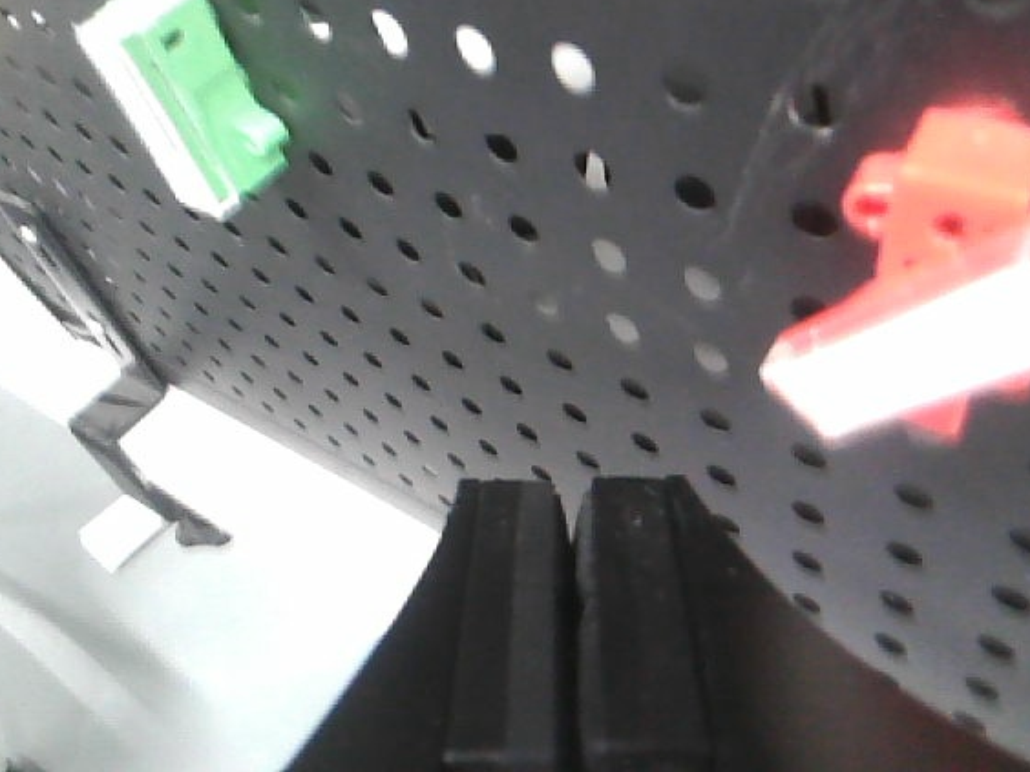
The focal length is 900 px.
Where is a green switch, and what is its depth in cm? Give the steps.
Position in the image: (189, 88)
Edge pixels: (133, 128), (239, 63)
Size in pixels = sqrt((239 - 133)^2 + (128 - 63)^2) = 124 px
Real size ≈ 2.3 cm
Depth = focal length * real size / size in pixels = 900 * 2.3 / 124 = 16.7 cm
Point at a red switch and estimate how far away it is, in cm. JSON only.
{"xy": [952, 307], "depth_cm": 9.7}
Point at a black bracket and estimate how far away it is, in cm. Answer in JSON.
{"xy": [115, 402], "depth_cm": 37.6}
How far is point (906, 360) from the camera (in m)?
0.10
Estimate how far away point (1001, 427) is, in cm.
13.1
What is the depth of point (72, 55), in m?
0.22
